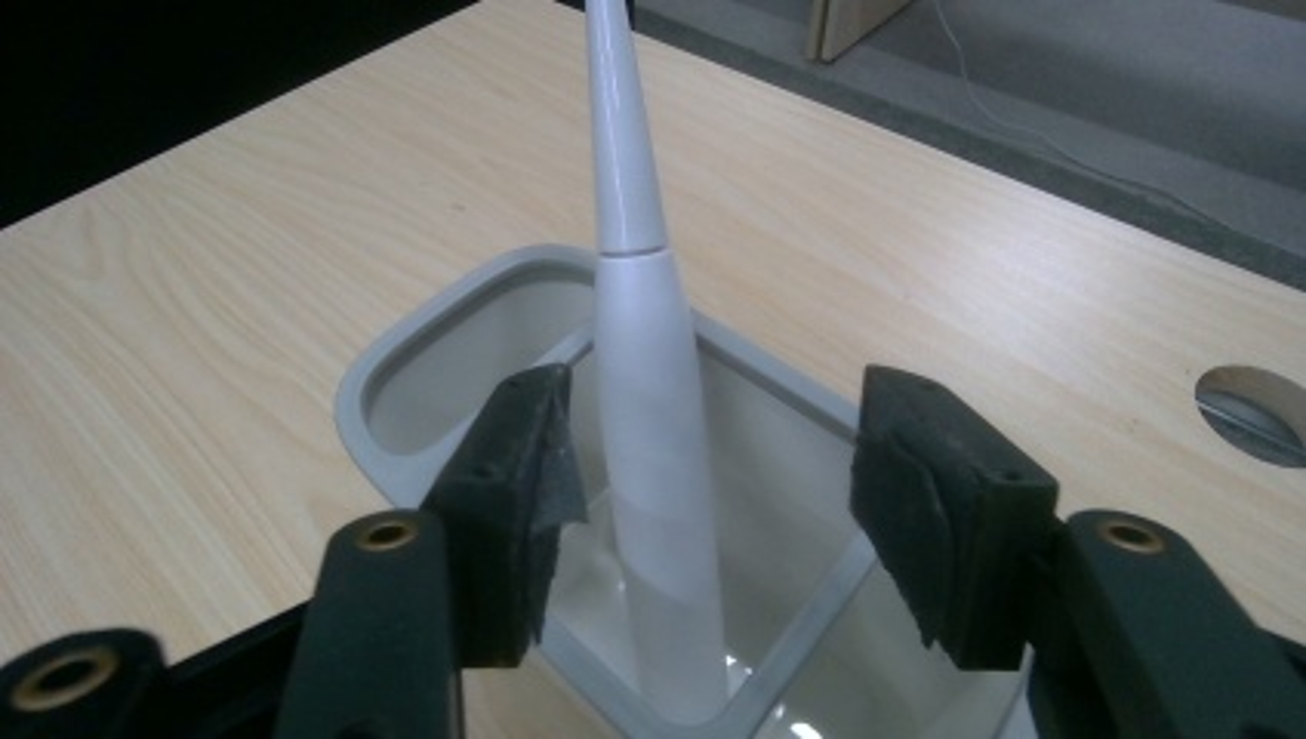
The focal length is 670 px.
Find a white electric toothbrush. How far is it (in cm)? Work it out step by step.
Location: (648, 463)
Opposite edges: (595, 365), (696, 356)
Size in the image = sqrt((696 - 595)^2 + (365 - 356)^2) = 101 px
Actual size: about 2.3 cm
Distance = focal length * actual size / size in the image = 670 * 2.3 / 101 = 15.3 cm
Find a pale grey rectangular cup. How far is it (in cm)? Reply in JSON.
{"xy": [371, 383], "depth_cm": 15.2}
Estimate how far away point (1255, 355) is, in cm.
28.5
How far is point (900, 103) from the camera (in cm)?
150.1
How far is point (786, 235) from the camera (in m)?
0.339
